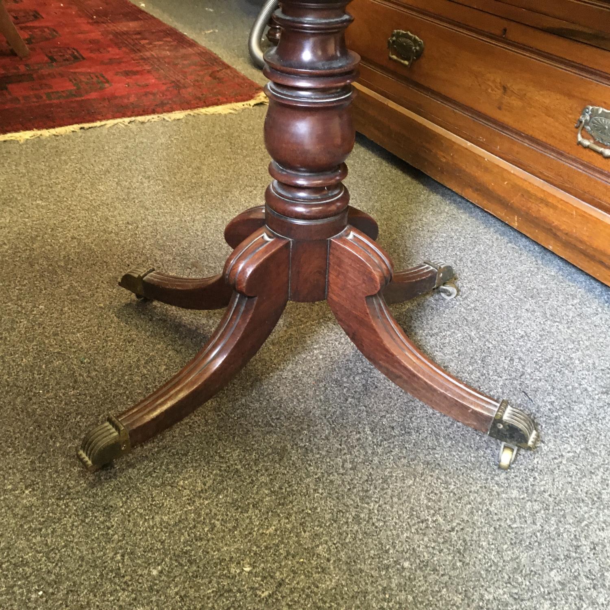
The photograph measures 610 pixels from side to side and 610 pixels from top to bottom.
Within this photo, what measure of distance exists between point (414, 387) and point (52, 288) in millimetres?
619

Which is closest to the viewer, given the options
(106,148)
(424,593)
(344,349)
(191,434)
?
(424,593)

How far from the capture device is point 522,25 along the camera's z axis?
1045 mm

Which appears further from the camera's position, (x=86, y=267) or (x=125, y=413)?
(x=86, y=267)

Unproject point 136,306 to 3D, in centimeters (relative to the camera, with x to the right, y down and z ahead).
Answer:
(-27, 0, 98)

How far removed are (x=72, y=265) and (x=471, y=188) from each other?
788 millimetres

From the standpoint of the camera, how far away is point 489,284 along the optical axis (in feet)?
3.55

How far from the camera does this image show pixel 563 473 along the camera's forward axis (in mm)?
743

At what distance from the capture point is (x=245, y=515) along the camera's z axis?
26.5 inches

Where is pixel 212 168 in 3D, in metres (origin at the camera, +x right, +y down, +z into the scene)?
(-0.21, -0.32, 1.41)

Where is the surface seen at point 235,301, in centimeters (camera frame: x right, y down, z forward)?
(-8, 0, 74)

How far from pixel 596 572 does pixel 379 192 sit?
2.95 ft

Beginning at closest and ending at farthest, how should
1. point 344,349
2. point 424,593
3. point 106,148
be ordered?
1. point 424,593
2. point 344,349
3. point 106,148

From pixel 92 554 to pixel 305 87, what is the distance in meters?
0.53

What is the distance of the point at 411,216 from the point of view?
1.26 meters

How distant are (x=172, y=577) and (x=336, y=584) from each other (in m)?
0.17

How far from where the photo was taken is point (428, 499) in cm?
70

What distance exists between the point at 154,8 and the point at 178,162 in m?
1.49

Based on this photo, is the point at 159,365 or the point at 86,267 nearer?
the point at 159,365

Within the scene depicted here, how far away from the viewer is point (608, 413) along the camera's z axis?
83cm

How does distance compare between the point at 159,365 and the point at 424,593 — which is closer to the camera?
the point at 424,593

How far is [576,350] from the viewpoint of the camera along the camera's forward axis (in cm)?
94

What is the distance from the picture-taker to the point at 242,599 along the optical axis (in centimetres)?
60
